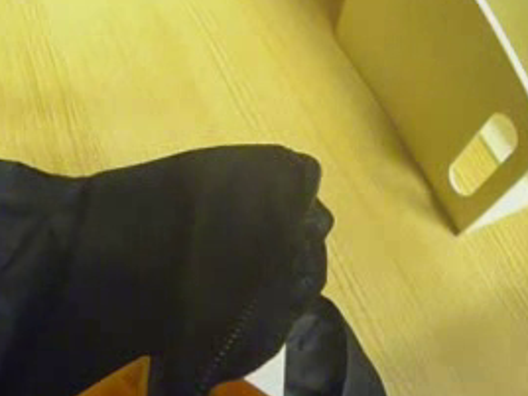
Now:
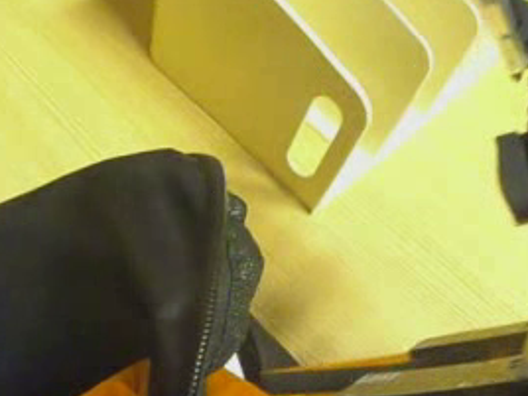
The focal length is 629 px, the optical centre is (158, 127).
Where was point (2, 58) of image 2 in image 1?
[185, 6]
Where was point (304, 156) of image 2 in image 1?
[467, 173]
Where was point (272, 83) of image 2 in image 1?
[454, 88]
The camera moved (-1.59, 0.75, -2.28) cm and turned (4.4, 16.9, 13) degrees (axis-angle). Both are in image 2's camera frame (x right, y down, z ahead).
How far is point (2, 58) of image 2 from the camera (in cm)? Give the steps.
Same point in image 1: (185, 6)
Lens distortion: too large to triangulate
Depth by eye ≈ 53.0 cm
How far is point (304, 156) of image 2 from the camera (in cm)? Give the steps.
Same point in image 1: (467, 173)
Lens distortion: too large to triangulate
Depth by eye ≈ 47.5 cm
